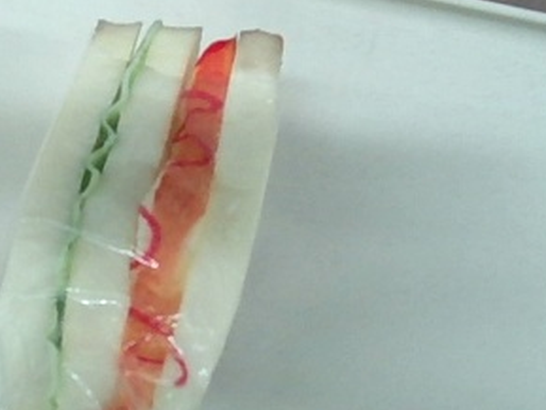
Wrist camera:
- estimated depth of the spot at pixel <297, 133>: 26 cm
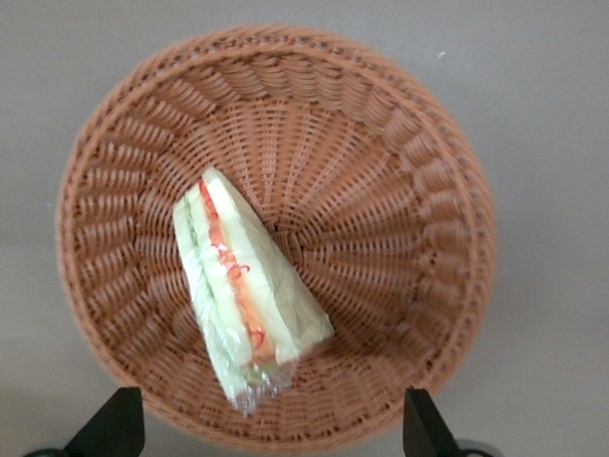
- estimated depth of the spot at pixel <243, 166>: 32 cm
